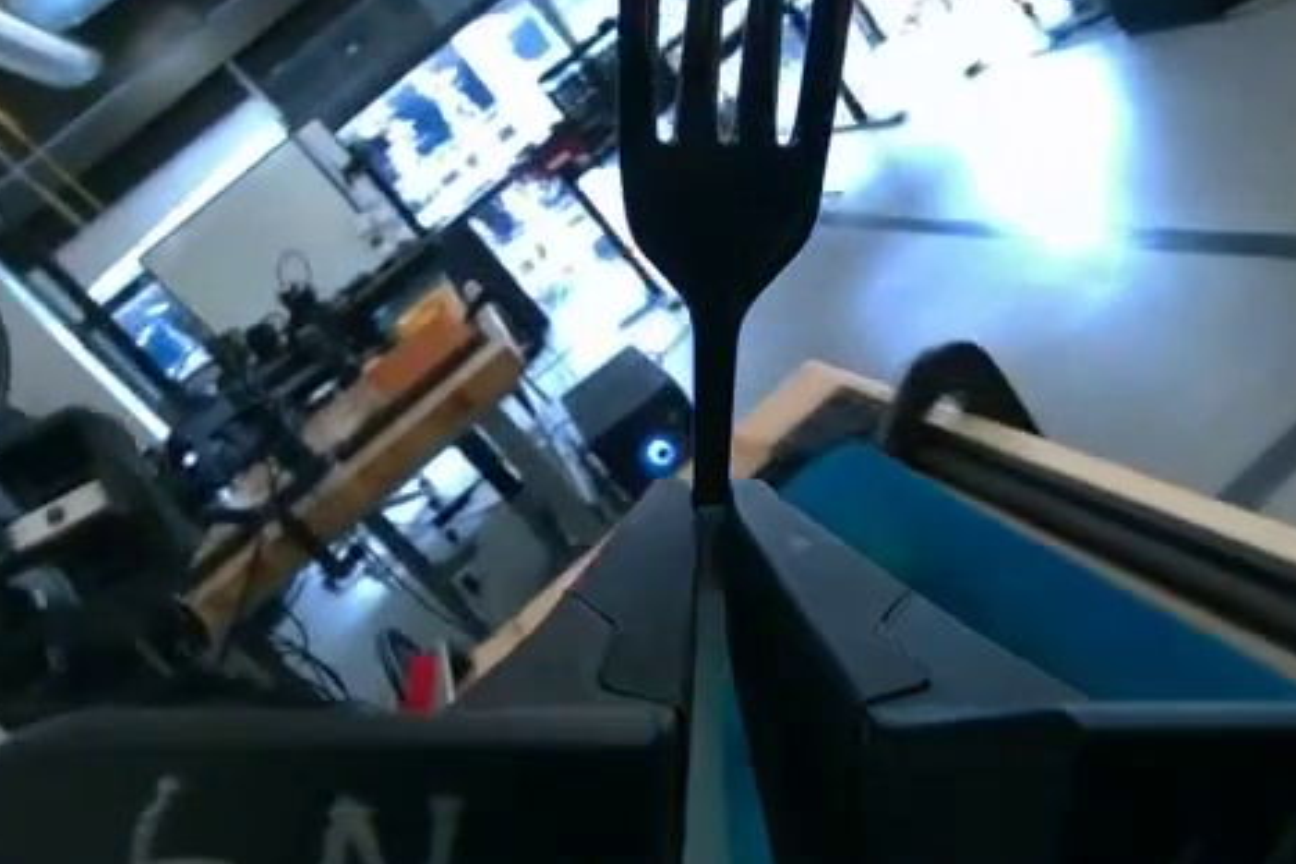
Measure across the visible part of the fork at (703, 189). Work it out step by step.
Actual span ≈ 2.2 cm
Edges: (623, 183), (819, 199)
Span in the image = √((819 - 623)² + (199 - 183)²) = 197 px
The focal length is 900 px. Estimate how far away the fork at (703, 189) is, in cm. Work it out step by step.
Depth = focal length × actual span / span in the image = 900 × 2.2 / 197 = 10.1 cm
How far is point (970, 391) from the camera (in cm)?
46.5
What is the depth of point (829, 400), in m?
0.58
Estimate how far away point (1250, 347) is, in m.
1.58
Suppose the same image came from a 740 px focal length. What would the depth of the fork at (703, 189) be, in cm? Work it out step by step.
Depth = focal length × actual span / span in the image = 740 × 2.2 / 197 = 8.3 cm
